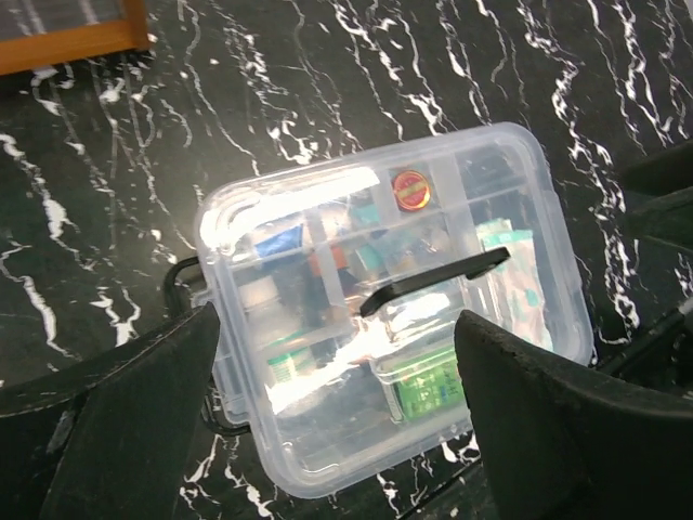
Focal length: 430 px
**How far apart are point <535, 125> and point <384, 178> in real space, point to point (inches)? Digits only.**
10.8

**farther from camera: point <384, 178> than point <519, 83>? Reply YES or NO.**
NO.

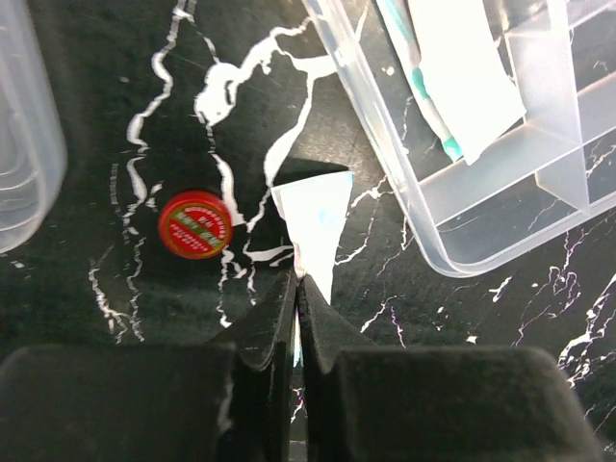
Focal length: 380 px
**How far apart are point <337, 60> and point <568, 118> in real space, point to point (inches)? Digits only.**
3.0

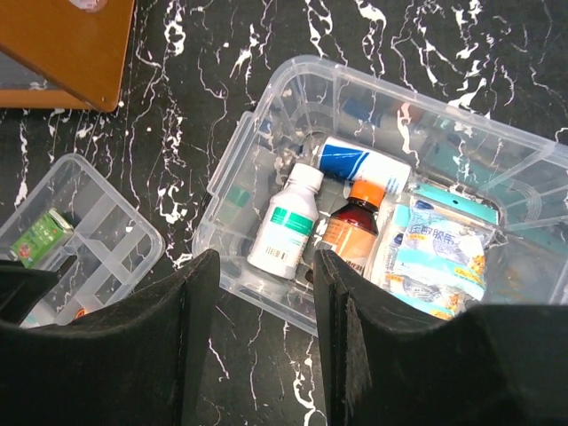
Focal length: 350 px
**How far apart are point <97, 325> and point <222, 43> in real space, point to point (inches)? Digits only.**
15.0

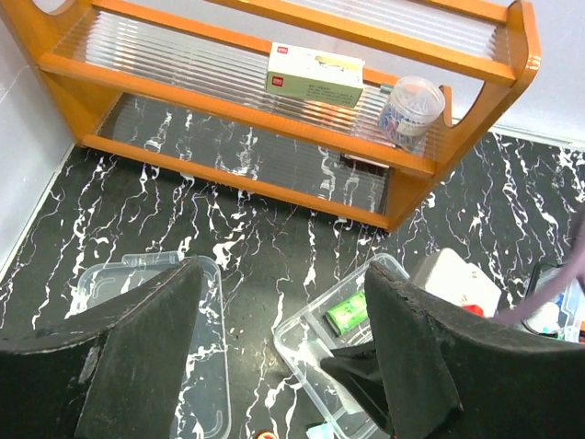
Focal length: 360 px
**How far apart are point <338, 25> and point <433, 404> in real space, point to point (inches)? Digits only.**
11.5

